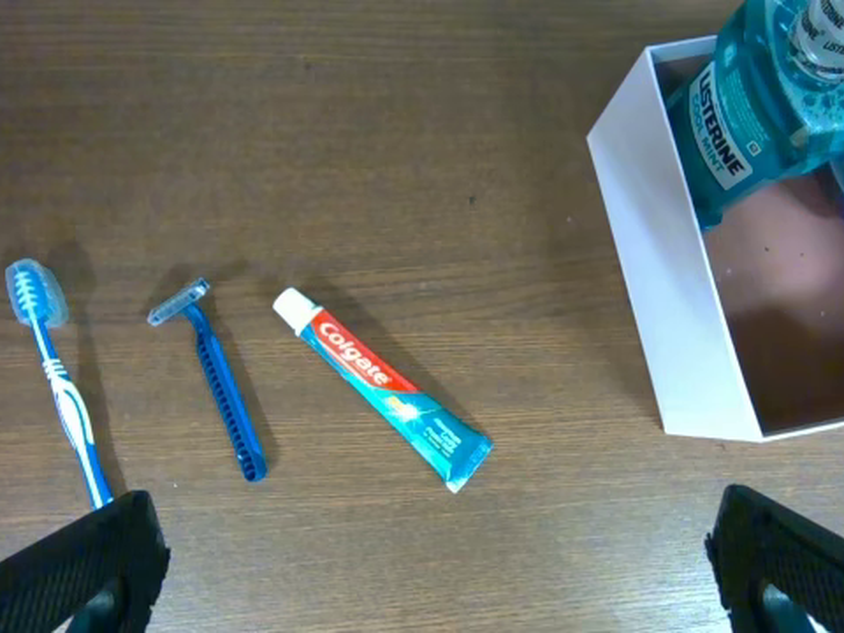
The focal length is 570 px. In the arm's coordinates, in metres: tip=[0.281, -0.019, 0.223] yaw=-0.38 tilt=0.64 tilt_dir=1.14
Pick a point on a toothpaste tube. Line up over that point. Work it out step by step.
Toothpaste tube: at (447, 442)
Going straight down, the gripper lands at: (423, 454)
Error right in the image: about 0.013 m
Error up in the image: about 0.007 m
Image right, in the arm's axes = (cos(yaw), sin(yaw)) = (cos(-0.38), sin(-0.38)) = (0.929, -0.371)
Image up, in the arm's axes = (-sin(yaw), cos(yaw)) = (0.371, 0.929)
Move = error right * image right + error up * image up = 0.013 * (0.929, -0.371) + 0.007 * (0.371, 0.929) = (0.015, 0.002) m
Goal = tip + move = (0.281, -0.019) + (0.015, 0.002) = (0.296, -0.017) m
Length of the move = sqrt(0.015^2 + 0.002^2) = 0.015 m
Lined up before moving (within 0.02 m)? 0.015 < 0.02, so yes
